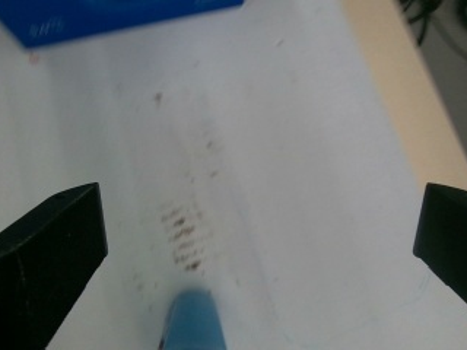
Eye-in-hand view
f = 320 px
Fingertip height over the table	21.9 centimetres
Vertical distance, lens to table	32.9 centimetres
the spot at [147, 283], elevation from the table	0.0 centimetres
